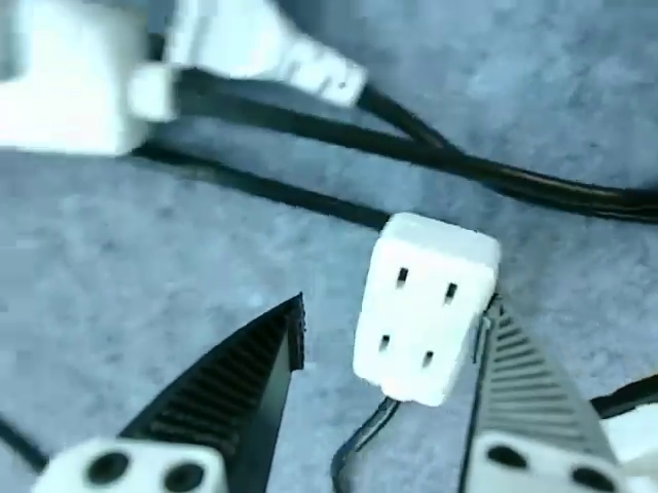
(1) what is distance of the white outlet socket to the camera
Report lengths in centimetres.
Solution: 11.5 centimeters.
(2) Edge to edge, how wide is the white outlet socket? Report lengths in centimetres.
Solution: 2.8 centimeters.
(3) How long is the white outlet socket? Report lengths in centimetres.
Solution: 5.2 centimeters.
